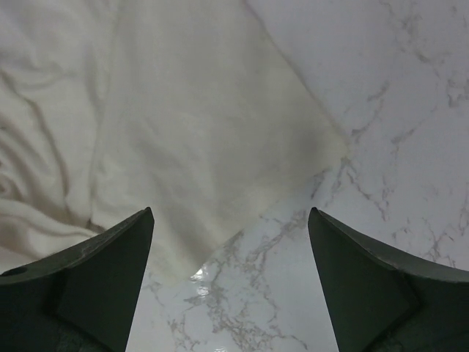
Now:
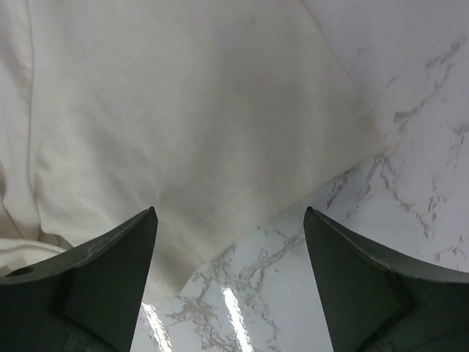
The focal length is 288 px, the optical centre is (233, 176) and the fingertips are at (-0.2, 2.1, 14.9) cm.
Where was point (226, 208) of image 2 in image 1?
[235, 201]
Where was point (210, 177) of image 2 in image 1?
[226, 177]
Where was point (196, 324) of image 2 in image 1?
[209, 307]
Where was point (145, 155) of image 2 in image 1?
[179, 160]
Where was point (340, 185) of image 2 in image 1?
[319, 181]
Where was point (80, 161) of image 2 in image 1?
[129, 166]
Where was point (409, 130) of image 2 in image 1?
[362, 141]
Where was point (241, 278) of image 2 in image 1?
[247, 261]
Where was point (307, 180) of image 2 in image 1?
[296, 178]
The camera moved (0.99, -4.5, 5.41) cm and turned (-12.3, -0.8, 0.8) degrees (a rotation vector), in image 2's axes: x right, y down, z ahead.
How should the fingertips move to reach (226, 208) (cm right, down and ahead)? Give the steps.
In image 1: (235, 201)
Lens distortion: small
With the camera's turn undone = (235, 201) rotated by (12.3, 0.8, -0.8) degrees = (239, 139)
Parallax in y = 139 − 208 = -69 px
Pixels from centre = 139 − 176 = -37 px
Depth = (focal length × move down − pixels from centre × move ahead) ÷ parallax = (288 × (-4.5) − (-37) × 5.41) ÷ (-69) = (-1296 − (-200.17)) ÷ (-69) = -1095.83 ÷ (-69) = 15.9 cm
Right of the camera = (x − centre x) × depth ÷ focal length = (226 − 233) × 15.9 ÷ 288 = -0.4 cm
Down from the camera = (y − centre y) × depth ÷ focal length = (208 − 176) × 15.9 ÷ 288 = 1.8 cm
Offset = (right, down, depth) − fingertips = (-0.4, 1.8, 15.9) − (-0.2, 2.1, 14.9) = (-0.2, -0.3, 1.0) cm
Is that point where the fingertips would close? maybe
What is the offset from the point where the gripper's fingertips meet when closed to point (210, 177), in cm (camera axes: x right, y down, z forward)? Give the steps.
In image 1: (226, 177)
Lens distortion: small
With the camera's turn undone = (226, 177) rotated by (12.3, 0.8, -0.8) degrees = (230, 114)
Parallax in y = 114 − 177 = -63 px
Pixels from centre = 114 − 176 = -62 px
Depth = (focal length × move down − pixels from centre × move ahead) ÷ parallax = (288 × (-4.5) − (-62) × 5.41) ÷ (-63) = (-1296 − (-335.42)) ÷ (-63) = -960.58 ÷ (-63) = 15.2 cm
Right of the camera = (x − centre x) × depth ÷ focal length = (210 − 233) × 15.2 ÷ 288 = -1.2 cm
Down from the camera = (y − centre y) × depth ÷ focal length = (177 − 176) × 15.2 ÷ 288 = 0.1 cm
Offset = (right, down, depth) − fingertips = (-1.2, 0.1, 15.2) − (-0.2, 2.1, 14.9) = (-1.0, -2.0, 0.3) cm
Is that point where the fingertips would close? no
